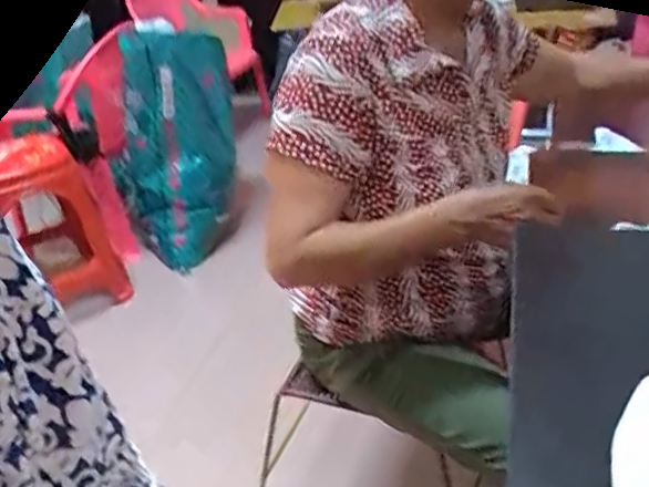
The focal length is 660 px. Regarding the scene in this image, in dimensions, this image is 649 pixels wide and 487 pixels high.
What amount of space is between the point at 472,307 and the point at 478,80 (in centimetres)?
28.2

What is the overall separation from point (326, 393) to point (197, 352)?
1209 millimetres

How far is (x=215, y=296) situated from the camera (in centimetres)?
200.2

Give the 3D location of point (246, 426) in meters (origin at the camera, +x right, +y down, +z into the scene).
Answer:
(-0.232, 0.545, 1.947)

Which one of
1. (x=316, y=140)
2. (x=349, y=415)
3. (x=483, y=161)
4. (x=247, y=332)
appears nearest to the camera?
(x=316, y=140)

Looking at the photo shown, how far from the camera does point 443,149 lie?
780 mm

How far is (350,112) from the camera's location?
0.71 metres

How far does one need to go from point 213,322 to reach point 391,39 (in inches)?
56.28

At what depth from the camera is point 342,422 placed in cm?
173.2

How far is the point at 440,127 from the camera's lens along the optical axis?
0.78 metres

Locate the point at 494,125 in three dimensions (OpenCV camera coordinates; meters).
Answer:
(0.216, -0.150, 0.831)

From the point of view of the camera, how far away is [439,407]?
809mm

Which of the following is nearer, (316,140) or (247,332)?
(316,140)

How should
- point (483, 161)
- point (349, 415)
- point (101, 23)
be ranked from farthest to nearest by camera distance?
point (101, 23), point (349, 415), point (483, 161)

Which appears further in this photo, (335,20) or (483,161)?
(483,161)

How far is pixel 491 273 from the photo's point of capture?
2.633ft

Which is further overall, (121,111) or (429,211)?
(121,111)

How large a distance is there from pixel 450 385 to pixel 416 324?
84mm

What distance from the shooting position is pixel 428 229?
2.460 ft

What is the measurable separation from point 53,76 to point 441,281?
4.830 feet

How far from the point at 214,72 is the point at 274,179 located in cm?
112.5

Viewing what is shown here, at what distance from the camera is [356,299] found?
825mm

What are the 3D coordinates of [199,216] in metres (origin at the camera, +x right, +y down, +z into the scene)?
(-0.346, -0.075, 1.821)
